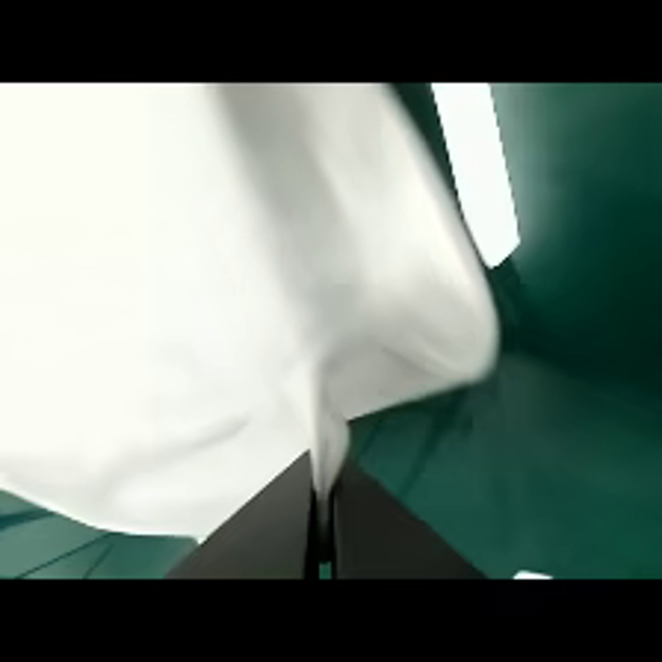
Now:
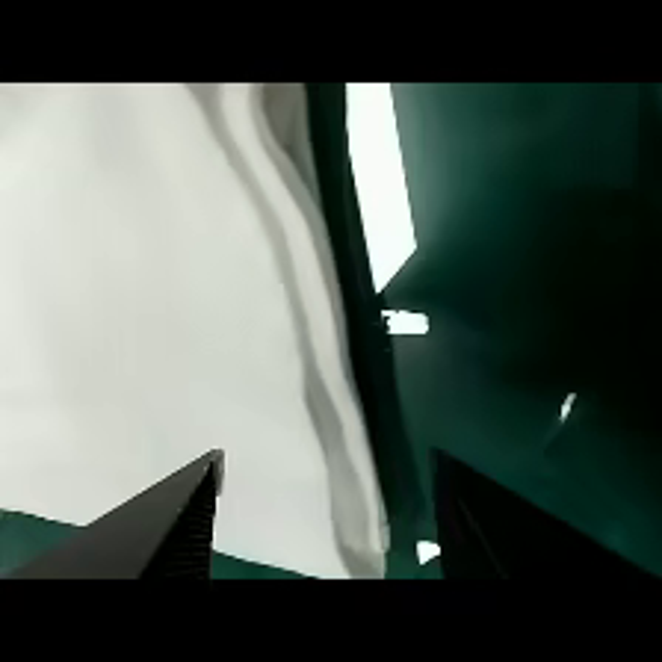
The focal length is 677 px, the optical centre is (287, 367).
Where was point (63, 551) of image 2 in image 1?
on the gripper
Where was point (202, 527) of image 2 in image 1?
on the gripper
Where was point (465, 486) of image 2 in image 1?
on the gripper
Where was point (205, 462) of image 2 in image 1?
on the gripper
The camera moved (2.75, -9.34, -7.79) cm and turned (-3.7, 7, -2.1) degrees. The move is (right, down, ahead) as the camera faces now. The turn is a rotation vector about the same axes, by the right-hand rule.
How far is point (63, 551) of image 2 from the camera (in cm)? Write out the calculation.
Match in image 1: it moves with the camera, so can't triangulate
Depth by eye ≈ 11.4 cm
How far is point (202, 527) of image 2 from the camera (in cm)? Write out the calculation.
Match in image 1: it moves with the camera, so can't triangulate
Depth by eye ≈ 14.9 cm
